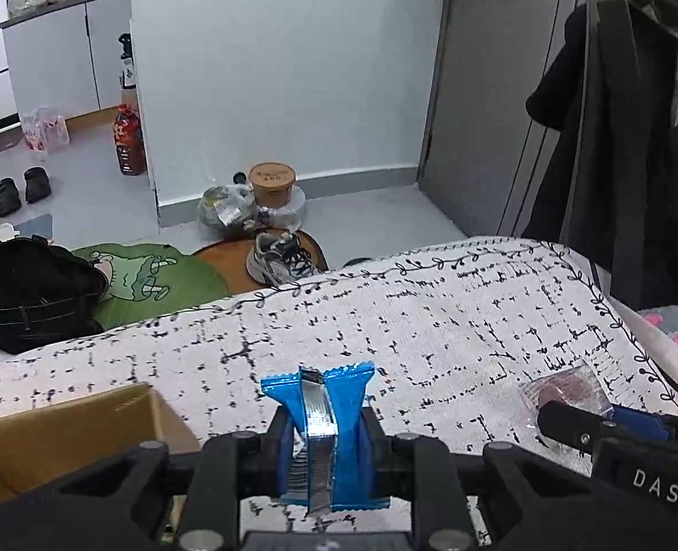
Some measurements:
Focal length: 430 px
The range from the camera to the blue foil snack packet seen at (x=331, y=420) is 128 mm.
The depth of the open cardboard box seen at (x=63, y=449) is 204 mm.
Comparing how far the point at (x=586, y=169) and the point at (x=115, y=468) are from the camera, the nearer is the point at (x=115, y=468).
Comparing the point at (x=372, y=16) and the point at (x=89, y=364), the more distant object is the point at (x=372, y=16).
Depth-wise, of the point at (x=650, y=297) and the point at (x=402, y=27), the nearer is the point at (x=650, y=297).
The point at (x=255, y=366) is at a depth of 330 mm.
